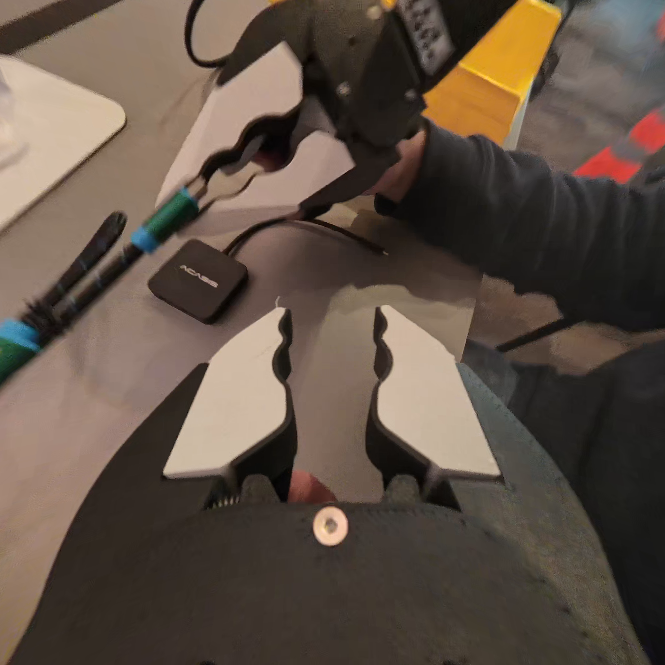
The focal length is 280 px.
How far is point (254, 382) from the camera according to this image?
0.275 ft

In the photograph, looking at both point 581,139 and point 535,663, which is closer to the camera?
point 535,663

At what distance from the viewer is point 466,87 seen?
0.262m

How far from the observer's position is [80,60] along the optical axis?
12.68 inches

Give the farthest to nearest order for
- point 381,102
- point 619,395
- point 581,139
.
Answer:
point 581,139 → point 619,395 → point 381,102

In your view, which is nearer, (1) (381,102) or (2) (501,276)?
(1) (381,102)

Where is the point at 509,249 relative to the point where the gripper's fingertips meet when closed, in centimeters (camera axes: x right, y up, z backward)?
(16.9, 6.9, -12.5)

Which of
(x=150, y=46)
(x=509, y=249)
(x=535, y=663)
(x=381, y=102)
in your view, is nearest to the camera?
(x=535, y=663)

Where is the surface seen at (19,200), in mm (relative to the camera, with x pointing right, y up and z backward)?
(-272, 114, -242)

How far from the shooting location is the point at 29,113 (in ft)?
0.912

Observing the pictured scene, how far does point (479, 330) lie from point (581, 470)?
1029 millimetres

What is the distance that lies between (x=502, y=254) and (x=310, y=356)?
212 millimetres

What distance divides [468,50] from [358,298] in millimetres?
173

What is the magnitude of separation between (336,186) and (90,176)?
0.878 feet

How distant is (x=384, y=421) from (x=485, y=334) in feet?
3.966

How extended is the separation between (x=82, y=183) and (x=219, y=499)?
0.341 m

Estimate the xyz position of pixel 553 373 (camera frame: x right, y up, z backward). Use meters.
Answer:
(0.236, -0.044, -0.297)

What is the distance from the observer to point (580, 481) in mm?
185

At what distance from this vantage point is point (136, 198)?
267mm

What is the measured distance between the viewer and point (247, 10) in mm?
414

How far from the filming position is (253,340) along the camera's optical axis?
0.102m

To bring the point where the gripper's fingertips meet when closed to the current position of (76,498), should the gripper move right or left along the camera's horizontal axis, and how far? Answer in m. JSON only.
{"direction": "left", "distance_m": 0.163}

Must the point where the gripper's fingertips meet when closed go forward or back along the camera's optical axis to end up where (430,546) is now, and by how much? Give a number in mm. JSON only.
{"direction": "back", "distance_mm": 96}

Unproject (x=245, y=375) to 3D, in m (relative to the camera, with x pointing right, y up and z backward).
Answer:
(-0.027, -0.013, -0.086)

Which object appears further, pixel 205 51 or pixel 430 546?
pixel 205 51

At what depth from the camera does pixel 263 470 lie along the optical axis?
0.229 feet

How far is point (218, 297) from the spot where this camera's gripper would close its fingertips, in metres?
0.130
